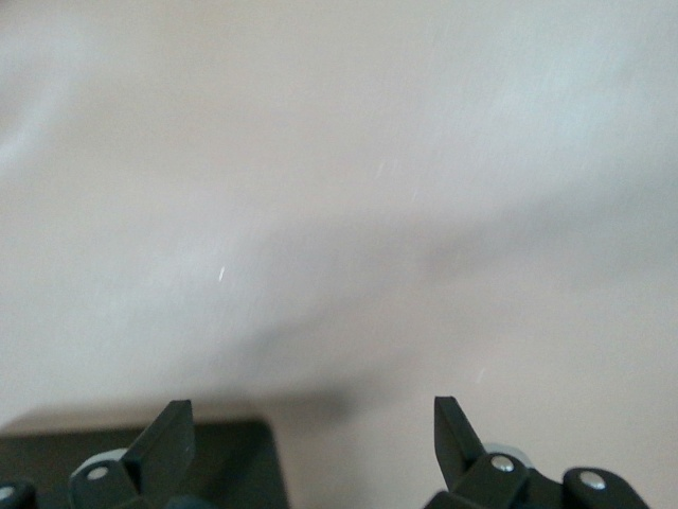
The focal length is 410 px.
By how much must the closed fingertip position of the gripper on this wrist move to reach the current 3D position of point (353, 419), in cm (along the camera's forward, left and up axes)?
(14.2, -1.9, -6.2)

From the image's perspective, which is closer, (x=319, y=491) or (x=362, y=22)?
(x=362, y=22)

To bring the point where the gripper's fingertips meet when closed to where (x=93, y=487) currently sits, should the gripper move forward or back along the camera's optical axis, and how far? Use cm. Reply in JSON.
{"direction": "back", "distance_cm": 6.6}

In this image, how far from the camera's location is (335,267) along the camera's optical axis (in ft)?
0.960

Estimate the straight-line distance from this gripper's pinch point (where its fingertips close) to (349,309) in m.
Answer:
0.134

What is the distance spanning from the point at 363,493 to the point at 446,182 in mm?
240

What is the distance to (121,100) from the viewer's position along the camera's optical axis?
311 mm

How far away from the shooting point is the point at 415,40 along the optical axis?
259mm

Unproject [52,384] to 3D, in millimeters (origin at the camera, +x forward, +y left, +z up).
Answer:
(366, 261, -116)

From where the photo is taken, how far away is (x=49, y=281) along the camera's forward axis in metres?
0.351

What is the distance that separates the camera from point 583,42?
0.783 feet

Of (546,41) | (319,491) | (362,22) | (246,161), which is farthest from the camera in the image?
(319,491)

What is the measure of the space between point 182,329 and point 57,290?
0.405 feet

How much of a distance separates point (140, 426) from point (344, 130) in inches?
11.83

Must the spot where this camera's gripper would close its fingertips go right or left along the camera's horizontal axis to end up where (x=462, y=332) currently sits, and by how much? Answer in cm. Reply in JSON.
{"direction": "right", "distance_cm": 9.3}

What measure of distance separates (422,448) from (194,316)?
200 millimetres

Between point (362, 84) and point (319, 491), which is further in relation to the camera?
point (319, 491)

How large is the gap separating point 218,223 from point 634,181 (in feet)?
0.905

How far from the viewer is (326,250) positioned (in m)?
0.292

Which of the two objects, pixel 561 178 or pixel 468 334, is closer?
pixel 561 178

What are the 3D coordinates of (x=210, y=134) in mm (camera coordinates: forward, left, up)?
(299, 96, 89)

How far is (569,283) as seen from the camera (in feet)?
0.850

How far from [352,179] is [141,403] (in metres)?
0.261

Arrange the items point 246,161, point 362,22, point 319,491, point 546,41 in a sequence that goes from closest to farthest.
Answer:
point 546,41 < point 362,22 < point 246,161 < point 319,491

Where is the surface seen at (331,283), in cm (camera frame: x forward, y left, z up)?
(29.5, 0.8, -2.0)

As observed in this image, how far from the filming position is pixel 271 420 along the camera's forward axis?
0.322 metres

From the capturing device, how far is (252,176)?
29.7cm
